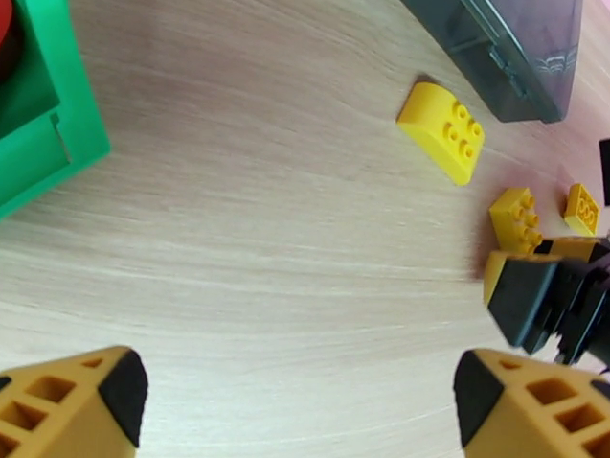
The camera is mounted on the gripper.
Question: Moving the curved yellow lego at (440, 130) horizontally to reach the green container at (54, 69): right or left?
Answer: Left

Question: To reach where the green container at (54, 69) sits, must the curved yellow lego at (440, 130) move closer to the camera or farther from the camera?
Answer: Closer

